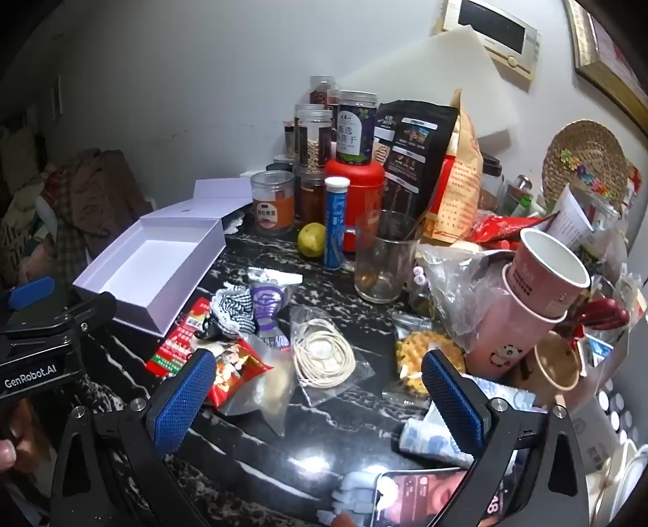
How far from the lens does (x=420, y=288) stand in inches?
11.61

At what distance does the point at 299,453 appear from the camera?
196 millimetres

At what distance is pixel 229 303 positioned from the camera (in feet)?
0.851

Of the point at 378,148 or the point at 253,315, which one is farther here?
the point at 378,148

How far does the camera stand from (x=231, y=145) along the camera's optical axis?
634 mm

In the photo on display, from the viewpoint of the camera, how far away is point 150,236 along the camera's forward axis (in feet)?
1.510

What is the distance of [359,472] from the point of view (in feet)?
0.527

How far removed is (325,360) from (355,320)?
88mm

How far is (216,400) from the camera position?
0.561ft

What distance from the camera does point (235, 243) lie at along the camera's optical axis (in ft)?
1.506

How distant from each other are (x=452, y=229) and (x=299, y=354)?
0.857 feet

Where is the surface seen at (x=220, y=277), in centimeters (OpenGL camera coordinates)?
(-16.2, -0.1, -38.5)

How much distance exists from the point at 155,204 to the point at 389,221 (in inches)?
40.83

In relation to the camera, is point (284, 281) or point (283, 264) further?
point (283, 264)

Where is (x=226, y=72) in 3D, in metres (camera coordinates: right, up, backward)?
(-0.258, 0.567, -0.483)

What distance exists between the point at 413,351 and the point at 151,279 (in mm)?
426

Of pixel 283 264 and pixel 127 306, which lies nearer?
pixel 127 306
